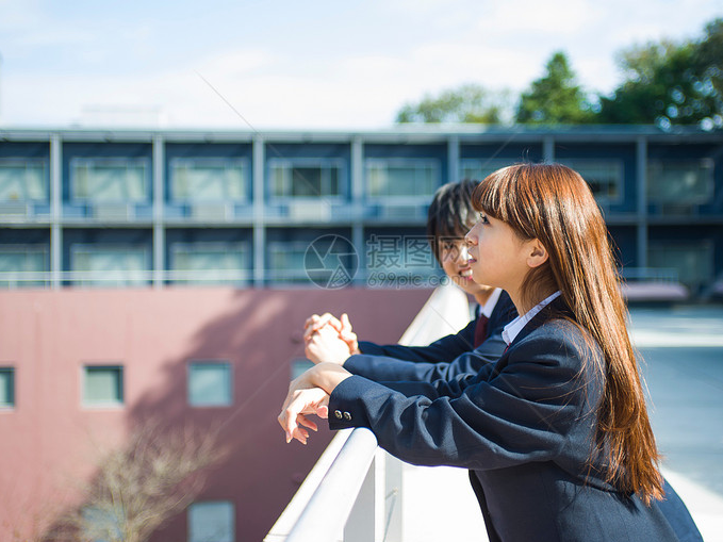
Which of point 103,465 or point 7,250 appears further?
point 7,250

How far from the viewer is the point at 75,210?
51.8ft

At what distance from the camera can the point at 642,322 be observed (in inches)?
407

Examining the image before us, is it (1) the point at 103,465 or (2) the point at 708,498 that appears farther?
(1) the point at 103,465

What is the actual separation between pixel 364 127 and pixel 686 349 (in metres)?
10.4

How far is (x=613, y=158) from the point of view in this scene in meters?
15.9

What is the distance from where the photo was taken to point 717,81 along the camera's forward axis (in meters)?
20.5

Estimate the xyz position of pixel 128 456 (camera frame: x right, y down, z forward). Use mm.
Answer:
(-3024, 2405, 8659)

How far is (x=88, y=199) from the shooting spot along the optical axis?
51.7 ft

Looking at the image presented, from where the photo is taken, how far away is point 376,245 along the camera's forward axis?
6254mm

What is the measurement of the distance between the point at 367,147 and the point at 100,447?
9.71 m

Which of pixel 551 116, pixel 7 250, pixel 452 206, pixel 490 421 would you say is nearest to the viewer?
pixel 490 421

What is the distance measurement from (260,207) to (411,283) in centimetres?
817

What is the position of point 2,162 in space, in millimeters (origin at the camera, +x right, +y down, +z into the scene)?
(-8413, -2554, 15680)

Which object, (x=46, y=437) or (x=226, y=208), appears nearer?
(x=46, y=437)

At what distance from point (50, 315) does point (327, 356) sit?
27.8 feet

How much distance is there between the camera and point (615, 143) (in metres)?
15.9

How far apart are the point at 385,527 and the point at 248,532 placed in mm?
4637

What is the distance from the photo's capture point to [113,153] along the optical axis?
15.7 meters

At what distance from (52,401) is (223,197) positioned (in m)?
8.03

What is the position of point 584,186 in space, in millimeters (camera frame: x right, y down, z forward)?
(301, -114, 873)

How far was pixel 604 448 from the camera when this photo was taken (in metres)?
0.84

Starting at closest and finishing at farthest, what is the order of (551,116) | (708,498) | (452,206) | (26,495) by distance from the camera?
(452,206) < (708,498) < (26,495) < (551,116)
